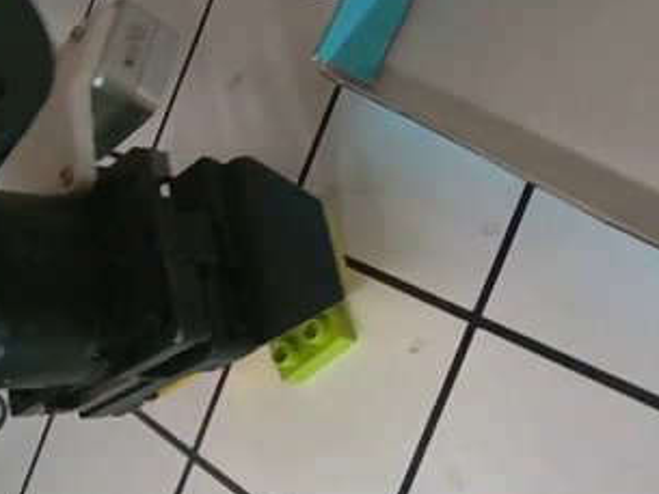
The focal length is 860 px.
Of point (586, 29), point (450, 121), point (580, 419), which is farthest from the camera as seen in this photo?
point (450, 121)

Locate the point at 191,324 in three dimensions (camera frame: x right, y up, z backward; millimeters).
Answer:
(-36, -21, -228)

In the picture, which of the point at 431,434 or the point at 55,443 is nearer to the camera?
the point at 431,434

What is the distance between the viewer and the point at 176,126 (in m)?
0.408

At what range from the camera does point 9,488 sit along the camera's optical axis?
0.431m

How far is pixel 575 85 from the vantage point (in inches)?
10.93

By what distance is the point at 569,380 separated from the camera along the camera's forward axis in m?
0.257

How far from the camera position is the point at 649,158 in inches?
10.08

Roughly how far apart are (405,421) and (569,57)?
0.135m

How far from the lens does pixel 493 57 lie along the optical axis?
301 millimetres

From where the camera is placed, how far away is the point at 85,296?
0.238 m

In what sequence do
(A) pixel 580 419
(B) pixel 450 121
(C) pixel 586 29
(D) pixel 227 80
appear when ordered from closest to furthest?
(A) pixel 580 419 < (C) pixel 586 29 < (B) pixel 450 121 < (D) pixel 227 80

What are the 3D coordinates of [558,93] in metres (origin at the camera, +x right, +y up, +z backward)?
(0.076, 0.051, -0.281)

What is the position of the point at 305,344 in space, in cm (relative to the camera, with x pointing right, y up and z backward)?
(-0.8, -3.6, -31.5)

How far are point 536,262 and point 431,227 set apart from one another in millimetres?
45

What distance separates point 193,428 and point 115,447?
0.166 ft

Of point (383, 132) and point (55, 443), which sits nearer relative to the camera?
point (383, 132)

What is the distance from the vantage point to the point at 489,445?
0.270 metres

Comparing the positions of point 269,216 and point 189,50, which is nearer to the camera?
point 269,216

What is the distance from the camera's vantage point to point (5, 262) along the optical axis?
0.223 meters

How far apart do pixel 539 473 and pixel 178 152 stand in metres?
0.229

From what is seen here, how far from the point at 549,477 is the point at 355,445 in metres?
0.076

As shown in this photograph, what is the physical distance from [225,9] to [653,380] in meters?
0.262
